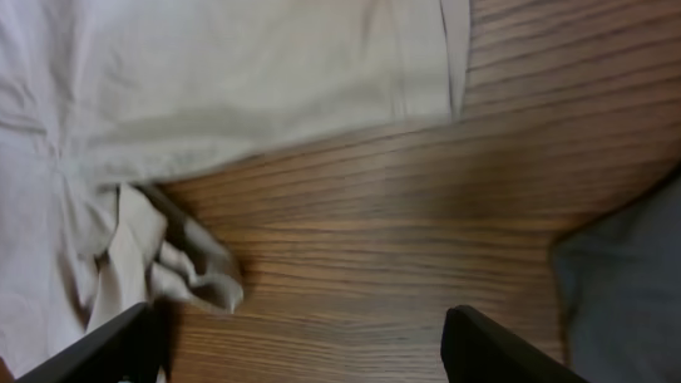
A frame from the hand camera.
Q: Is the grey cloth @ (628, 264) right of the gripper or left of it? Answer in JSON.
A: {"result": "right"}
